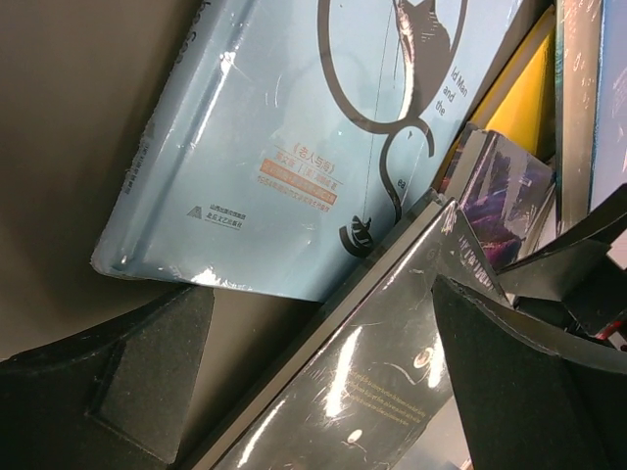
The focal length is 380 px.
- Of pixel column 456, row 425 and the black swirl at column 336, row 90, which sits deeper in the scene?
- pixel column 456, row 425
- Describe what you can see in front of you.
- Several books lie close together on a dull grey-brown surface, including a pale blue one with a curling line drawing and a dark, glossy one beside it. More colourful items, including something yellow and something purple, are crowded at the upper right. Dark gripper parts reach in from the lower left and the right.
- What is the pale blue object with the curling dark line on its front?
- It is a book with Chinese and English text on its cover.
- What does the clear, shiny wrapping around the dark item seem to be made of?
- Thin clear plastic film
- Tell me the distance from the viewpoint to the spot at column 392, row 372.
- 20.9 cm
